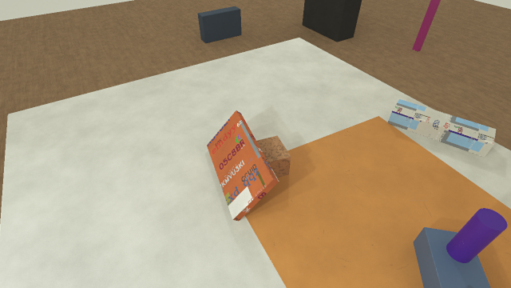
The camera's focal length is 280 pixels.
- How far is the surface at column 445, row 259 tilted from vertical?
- 90°.
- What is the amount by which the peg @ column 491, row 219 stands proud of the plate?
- 59 millimeters.
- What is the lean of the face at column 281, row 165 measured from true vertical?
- 0°.
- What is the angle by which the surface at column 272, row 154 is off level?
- 0°.
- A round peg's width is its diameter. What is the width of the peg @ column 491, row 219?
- 22 millimeters.
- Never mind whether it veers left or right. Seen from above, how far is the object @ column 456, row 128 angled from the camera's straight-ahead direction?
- 54°.
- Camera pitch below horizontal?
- 42°.
